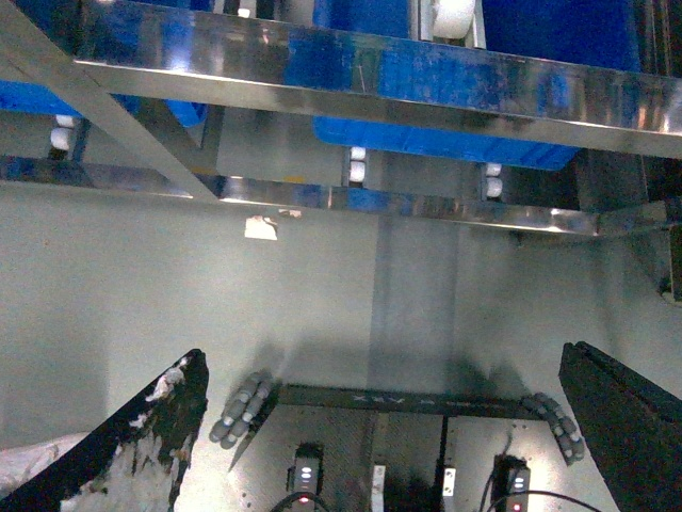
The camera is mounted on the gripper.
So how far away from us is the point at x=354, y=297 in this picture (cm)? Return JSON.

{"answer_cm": 91.1}

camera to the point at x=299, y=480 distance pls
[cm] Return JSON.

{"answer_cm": 71.0}

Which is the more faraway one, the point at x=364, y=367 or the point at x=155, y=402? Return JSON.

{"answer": "point at x=364, y=367"}

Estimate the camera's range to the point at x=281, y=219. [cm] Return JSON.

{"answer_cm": 92.0}

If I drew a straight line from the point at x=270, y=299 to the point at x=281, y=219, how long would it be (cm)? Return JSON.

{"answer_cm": 17.0}

